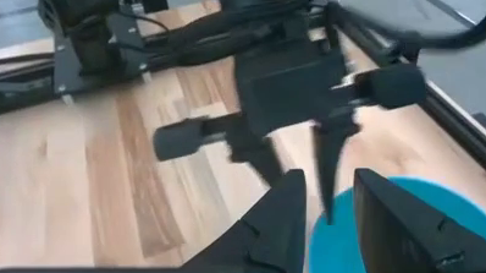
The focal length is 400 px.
What vertical jog, in the gripper's own frame, puts the fingertips in line with the cyan-blue bowl @ (336, 269) (meters)? A rough figure will do. Number only. Use signs: + is down.
=> 0.17
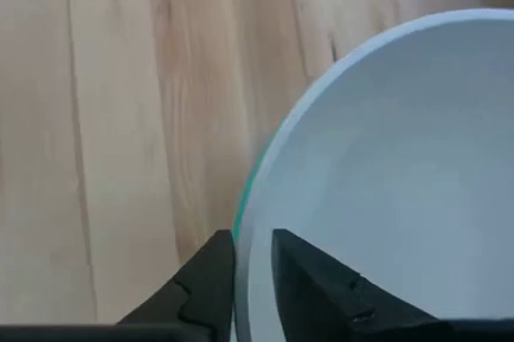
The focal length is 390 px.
What vertical jog, in the gripper's own frame, puts the fingertips in line with the white bowl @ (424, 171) (meters)? A rough figure will do. Number only. Positive means down.
=> -0.01
